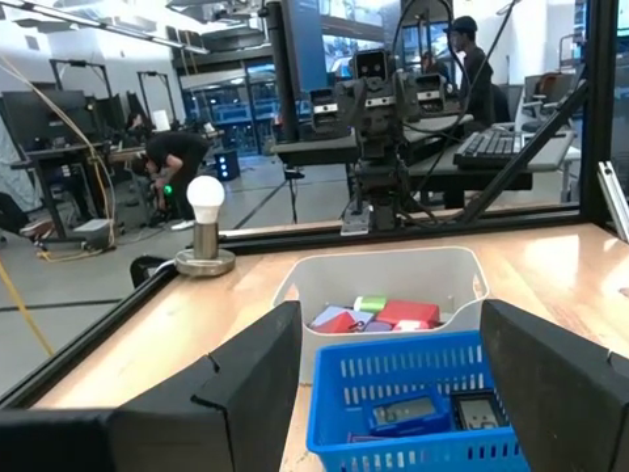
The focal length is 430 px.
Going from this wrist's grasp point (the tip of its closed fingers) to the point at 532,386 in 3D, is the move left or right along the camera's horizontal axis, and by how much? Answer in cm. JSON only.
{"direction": "right", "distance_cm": 2.3}

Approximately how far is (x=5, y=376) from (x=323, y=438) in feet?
8.01

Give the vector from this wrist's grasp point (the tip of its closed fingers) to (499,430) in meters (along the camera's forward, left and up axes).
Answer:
(0.129, -0.089, -0.093)

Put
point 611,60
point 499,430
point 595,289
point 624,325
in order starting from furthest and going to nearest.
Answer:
1. point 611,60
2. point 595,289
3. point 624,325
4. point 499,430

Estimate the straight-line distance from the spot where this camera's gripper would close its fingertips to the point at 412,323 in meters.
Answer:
0.31

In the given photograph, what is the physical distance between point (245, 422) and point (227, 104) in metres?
5.20

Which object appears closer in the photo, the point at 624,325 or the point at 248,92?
the point at 624,325

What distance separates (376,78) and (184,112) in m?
4.80

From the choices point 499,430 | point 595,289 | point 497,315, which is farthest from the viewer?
point 595,289

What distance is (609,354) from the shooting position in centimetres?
6.8

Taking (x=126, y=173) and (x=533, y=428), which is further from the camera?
(x=126, y=173)

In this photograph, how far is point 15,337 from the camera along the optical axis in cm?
255.2

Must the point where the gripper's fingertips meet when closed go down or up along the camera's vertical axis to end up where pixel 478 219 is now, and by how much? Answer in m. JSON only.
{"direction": "up", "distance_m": 0.049}

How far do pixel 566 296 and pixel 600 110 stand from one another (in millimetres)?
360

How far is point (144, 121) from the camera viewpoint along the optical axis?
15.187 ft

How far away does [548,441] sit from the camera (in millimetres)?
73

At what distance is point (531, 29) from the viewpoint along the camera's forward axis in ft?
13.69

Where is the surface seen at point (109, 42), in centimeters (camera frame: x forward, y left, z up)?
(471.2, 217.2, 205.8)

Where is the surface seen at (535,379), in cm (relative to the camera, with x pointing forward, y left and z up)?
(7.7, -4.2, -2.7)

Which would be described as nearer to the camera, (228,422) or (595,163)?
(228,422)

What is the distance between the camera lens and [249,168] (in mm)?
5119

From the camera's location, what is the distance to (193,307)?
60.7 centimetres

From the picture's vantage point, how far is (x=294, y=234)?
32.41 inches

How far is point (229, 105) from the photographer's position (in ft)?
16.20

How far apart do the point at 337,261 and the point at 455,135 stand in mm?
962

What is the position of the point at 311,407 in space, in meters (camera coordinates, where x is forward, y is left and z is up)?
(0.283, 0.002, -0.114)

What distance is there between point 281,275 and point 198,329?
0.17 metres
